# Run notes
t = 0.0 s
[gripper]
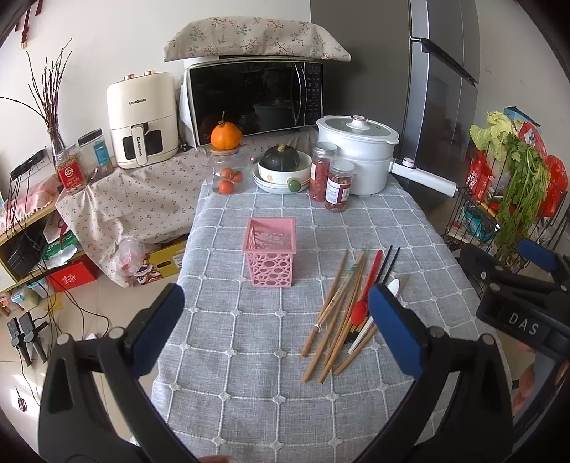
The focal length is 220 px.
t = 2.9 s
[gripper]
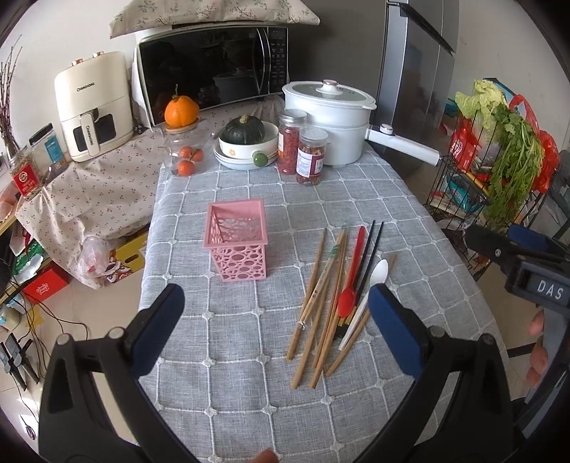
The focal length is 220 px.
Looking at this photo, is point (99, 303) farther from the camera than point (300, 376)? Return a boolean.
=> True
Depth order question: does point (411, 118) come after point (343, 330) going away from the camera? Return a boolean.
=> True
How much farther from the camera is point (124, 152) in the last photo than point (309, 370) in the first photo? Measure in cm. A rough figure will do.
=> 24cm
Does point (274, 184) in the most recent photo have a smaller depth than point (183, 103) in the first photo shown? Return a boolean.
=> True
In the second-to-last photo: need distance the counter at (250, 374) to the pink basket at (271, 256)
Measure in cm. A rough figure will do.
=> About 17cm
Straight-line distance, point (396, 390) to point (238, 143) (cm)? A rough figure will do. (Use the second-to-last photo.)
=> About 62cm
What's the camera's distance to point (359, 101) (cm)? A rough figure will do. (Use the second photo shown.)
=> About 42cm
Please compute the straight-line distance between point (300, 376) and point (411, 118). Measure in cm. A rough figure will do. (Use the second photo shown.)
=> About 89cm
